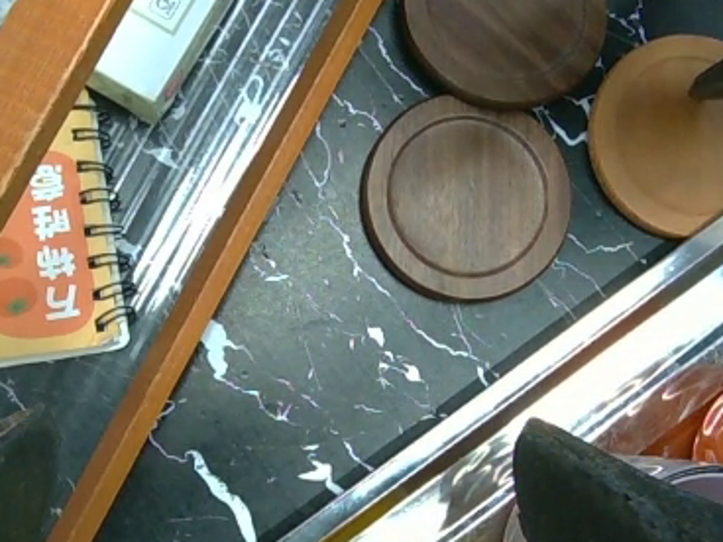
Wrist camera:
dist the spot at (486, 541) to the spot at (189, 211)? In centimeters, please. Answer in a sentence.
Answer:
The vector from the spot at (486, 541) to the spot at (189, 211) has a length of 18.5 centimetres.
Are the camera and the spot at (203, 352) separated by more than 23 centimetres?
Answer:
Yep
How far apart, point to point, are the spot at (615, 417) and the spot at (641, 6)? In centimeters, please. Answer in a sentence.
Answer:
From the spot at (615, 417) to the spot at (641, 6) it is 18.3 centimetres.
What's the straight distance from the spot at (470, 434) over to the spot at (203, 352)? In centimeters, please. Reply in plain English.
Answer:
Straight-line distance, the spot at (470, 434) to the spot at (203, 352): 11.6 centimetres.
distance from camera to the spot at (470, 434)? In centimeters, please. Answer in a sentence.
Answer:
The spot at (470, 434) lies at roughly 31.9 centimetres from the camera.
